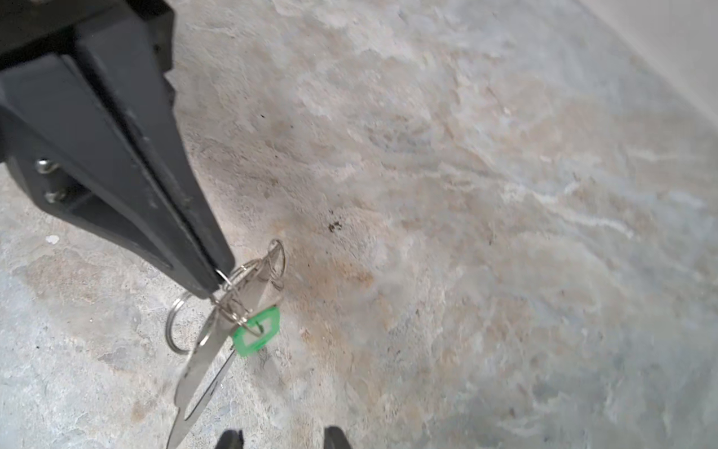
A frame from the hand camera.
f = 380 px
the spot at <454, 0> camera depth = 44.8 centimetres
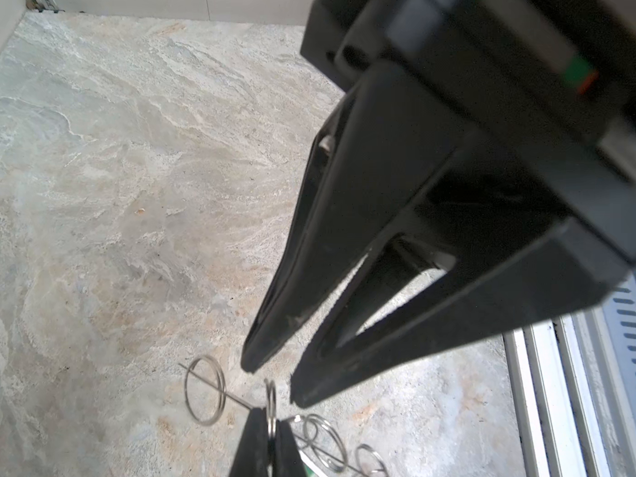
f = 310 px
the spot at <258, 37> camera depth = 48.5 centimetres
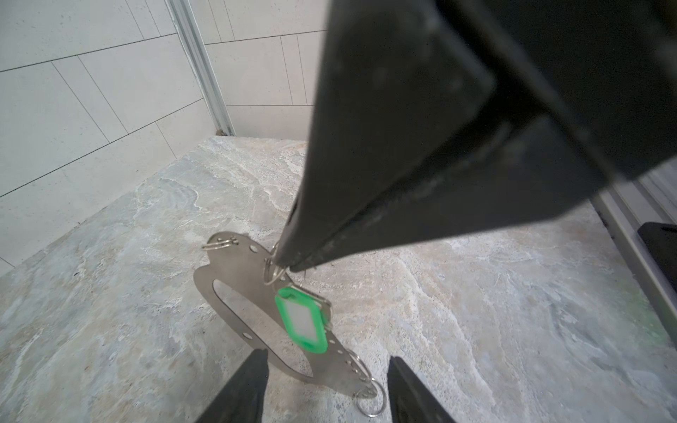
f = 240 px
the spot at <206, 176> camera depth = 45.2 centimetres
